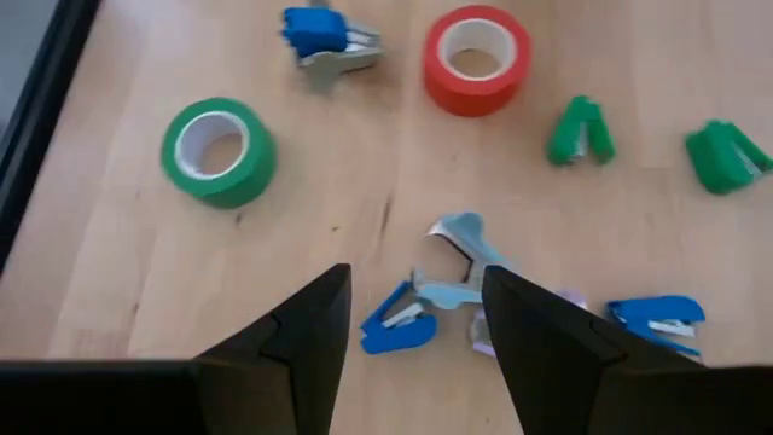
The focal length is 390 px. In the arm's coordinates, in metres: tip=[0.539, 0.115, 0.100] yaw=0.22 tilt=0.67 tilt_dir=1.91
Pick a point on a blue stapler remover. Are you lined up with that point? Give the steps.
Blue stapler remover: at (399, 320)
Where the gripper would land if lowered straight down: (423, 310)
Gap right in the image ≈ -0.012 m
Gap up in the image ≈ -0.005 m
Image right, in the arm's axes = (cos(yaw), sin(yaw)) = (cos(0.22), sin(0.22)) = (0.976, 0.218)
Image up, in the arm's axes = (-sin(yaw), cos(yaw)) = (-0.218, 0.976)
Move = gap right · image right + gap up · image up = -0.012 · (0.976, 0.218) + (-0.005) · (-0.218, 0.976) = (-0.011, -0.007) m
New position = tip + move = (0.539, 0.115) + (-0.011, -0.007) = (0.528, 0.108) m
Length of the move = √((-0.011)² + (-0.007)²) = 0.013 m
Lined up (within 0.02 m)? 0.013 < 0.02, so yes
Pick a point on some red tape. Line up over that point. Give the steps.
Red tape: at (476, 59)
Where the gripper would land if lowered straight down: (423, 310)
Gap right in the image ≈ 0.038 m
Gap up in the image ≈ 0.155 m
Image right, in the arm's axes = (cos(yaw), sin(yaw)) = (cos(0.22), sin(0.22)) = (0.976, 0.218)
Image up, in the arm's axes = (-sin(yaw), cos(yaw)) = (-0.218, 0.976)
Move = gap right · image right + gap up · image up = 0.038 · (0.976, 0.218) + 0.155 · (-0.218, 0.976) = (0.003, 0.160) m
New position = tip + move = (0.539, 0.115) + (0.003, 0.160) = (0.542, 0.275) m
Length of the move = √(0.003² + 0.160²) = 0.160 m
Lined up before the move (within 0.02 m)? 0.160 ≥ 0.02, so no
